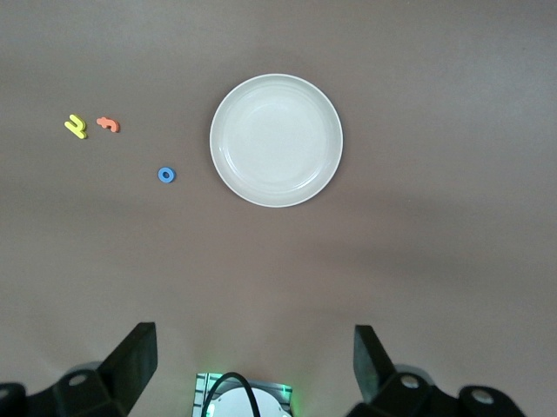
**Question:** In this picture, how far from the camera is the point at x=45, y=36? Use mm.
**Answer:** Roughly 486 mm from the viewpoint.

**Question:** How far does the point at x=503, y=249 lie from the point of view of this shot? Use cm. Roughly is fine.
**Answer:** Roughly 57 cm from the viewpoint.

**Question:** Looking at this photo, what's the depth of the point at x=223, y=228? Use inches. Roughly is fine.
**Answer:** Approximately 23 in.

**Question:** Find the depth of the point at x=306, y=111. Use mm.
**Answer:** Roughly 505 mm from the viewpoint.

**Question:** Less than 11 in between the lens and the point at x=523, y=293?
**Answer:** No

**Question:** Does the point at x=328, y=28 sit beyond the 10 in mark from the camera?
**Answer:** Yes

